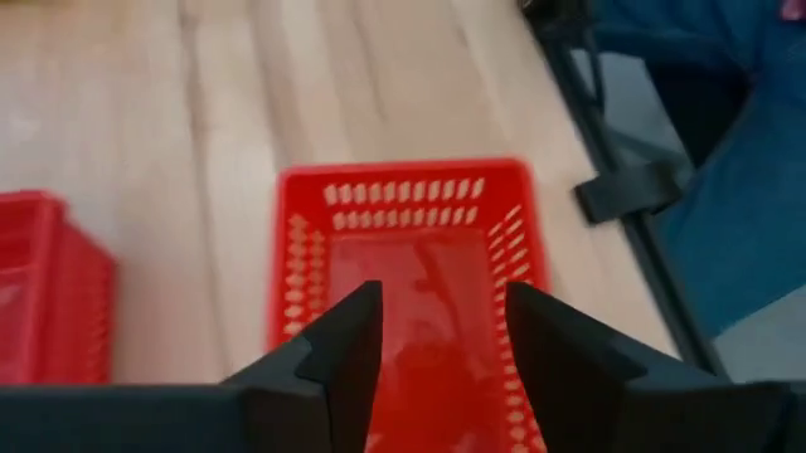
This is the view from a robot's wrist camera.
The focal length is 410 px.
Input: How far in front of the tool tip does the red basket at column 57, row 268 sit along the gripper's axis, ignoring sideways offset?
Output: 0.067 m
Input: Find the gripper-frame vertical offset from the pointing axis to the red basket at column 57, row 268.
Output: down 0.023 m
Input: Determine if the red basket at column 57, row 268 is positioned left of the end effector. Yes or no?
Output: yes
